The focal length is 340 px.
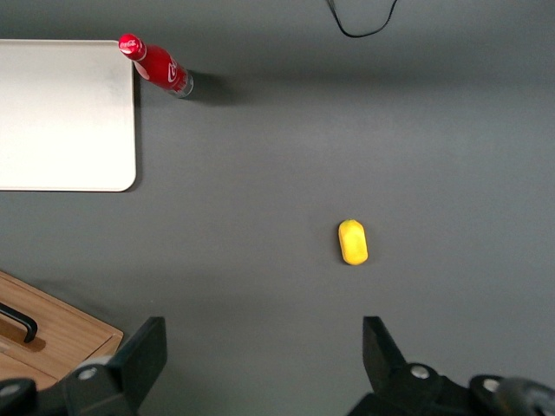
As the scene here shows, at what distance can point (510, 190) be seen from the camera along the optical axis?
60.8 centimetres

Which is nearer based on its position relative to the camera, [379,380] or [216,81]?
[379,380]

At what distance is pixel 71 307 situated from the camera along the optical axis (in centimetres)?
63.0

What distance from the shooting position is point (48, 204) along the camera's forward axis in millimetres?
619

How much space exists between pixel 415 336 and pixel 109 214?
623mm

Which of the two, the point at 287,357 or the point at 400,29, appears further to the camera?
the point at 287,357

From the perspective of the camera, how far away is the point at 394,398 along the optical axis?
0.081 metres

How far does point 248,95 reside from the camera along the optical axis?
596 millimetres

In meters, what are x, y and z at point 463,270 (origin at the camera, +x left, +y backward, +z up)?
(-0.341, -0.622, -0.117)

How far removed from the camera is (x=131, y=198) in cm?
61.6

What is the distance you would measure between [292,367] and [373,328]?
22.91 inches

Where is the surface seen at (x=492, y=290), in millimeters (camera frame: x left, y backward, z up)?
(-399, -626, -156)

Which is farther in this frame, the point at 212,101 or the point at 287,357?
the point at 287,357

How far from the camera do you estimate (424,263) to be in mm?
622

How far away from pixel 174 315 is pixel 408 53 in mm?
646

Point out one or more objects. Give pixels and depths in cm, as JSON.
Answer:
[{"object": "lemon", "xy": [353, 241], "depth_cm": 57.7}]

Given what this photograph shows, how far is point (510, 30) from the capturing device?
582 mm

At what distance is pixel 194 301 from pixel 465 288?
512mm
